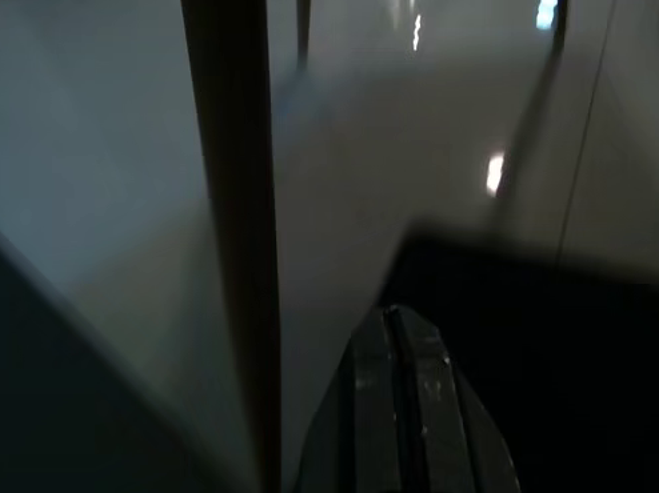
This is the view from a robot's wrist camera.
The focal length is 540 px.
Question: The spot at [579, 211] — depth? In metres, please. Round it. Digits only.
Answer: 0.87

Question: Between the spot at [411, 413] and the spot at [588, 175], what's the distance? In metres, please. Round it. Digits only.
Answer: 0.93

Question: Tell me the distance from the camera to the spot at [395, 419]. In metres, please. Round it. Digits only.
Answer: 0.08

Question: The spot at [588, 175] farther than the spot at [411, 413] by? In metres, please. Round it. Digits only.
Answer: 0.81

